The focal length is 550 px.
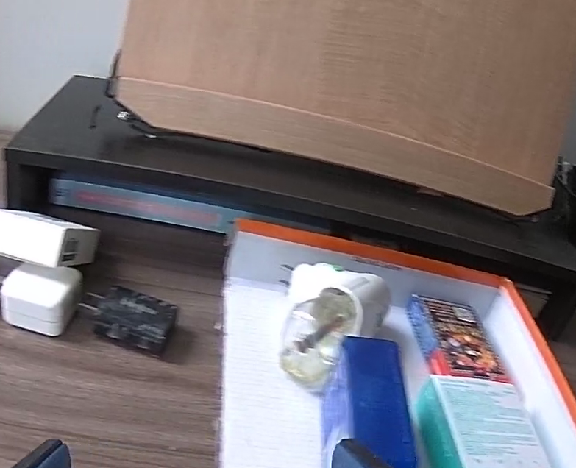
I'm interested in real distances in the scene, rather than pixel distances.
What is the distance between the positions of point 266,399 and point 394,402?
0.09 m

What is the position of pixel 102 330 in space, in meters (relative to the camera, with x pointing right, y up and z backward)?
(-0.110, -0.056, -0.310)

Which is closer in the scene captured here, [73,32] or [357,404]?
[357,404]

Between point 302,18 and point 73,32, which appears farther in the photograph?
point 73,32

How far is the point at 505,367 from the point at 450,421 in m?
0.13

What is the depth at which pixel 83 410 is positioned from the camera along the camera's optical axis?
0.877 ft

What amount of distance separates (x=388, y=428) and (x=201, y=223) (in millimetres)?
259

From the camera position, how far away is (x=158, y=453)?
0.848 ft

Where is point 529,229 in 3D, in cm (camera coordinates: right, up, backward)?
(21.9, 1.0, -46.5)

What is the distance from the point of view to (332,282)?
344 millimetres

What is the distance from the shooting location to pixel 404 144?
1.407 ft

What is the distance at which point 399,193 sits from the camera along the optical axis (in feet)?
1.42

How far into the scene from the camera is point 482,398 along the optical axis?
0.32 metres

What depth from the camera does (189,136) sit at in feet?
1.35

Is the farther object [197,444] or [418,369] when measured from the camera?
[418,369]

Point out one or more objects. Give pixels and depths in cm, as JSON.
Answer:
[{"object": "white travel plug", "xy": [335, 310], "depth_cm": 33.2}, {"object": "orange-rimmed white box", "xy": [536, 361], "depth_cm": 36.3}, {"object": "teal carton", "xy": [483, 430], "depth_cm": 29.1}, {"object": "red patterned box", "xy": [463, 336], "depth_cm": 38.8}, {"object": "black adapter", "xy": [132, 322], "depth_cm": 30.9}, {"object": "blue case", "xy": [375, 402], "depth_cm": 25.0}]

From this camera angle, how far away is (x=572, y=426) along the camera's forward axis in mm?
306

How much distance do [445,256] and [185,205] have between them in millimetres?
211
